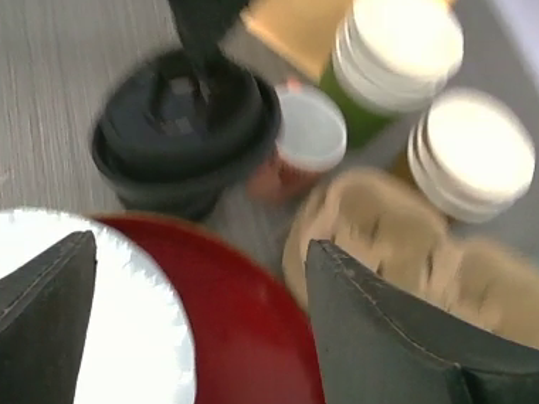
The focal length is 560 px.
### The black lid seen at (x=182, y=116): how wide?
Approx. 7.1 cm

### What's the distance from my viewpoint to the black lid seen at (x=182, y=116)?
Approx. 24.3 cm

